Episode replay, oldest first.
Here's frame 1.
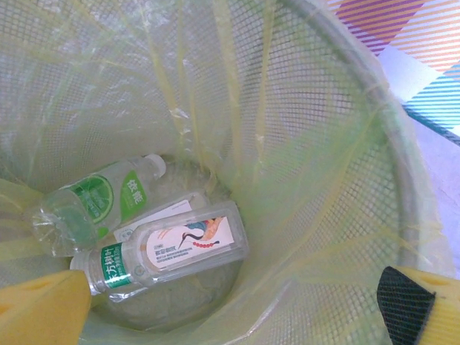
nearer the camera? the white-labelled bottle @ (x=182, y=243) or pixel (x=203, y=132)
The white-labelled bottle @ (x=182, y=243)
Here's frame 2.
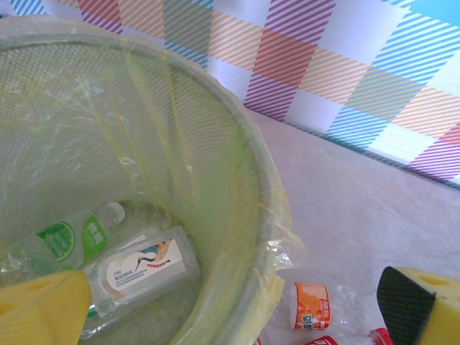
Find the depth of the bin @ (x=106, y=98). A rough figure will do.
Approximately 26 cm
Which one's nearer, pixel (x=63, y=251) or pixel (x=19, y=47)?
Pixel (x=19, y=47)
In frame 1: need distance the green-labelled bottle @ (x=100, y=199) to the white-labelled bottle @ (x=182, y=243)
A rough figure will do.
Approximately 9 cm
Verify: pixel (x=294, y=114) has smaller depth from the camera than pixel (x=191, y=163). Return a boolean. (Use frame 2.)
False
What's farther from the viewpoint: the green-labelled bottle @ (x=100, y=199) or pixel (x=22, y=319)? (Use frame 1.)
The green-labelled bottle @ (x=100, y=199)
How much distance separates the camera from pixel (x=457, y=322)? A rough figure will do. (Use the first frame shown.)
Approximately 6 cm
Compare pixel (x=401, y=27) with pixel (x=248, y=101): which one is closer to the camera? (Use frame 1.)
Pixel (x=248, y=101)
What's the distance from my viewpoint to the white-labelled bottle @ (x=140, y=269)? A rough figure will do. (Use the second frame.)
Approximately 30 cm
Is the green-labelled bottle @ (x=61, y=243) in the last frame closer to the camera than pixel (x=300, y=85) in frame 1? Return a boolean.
False
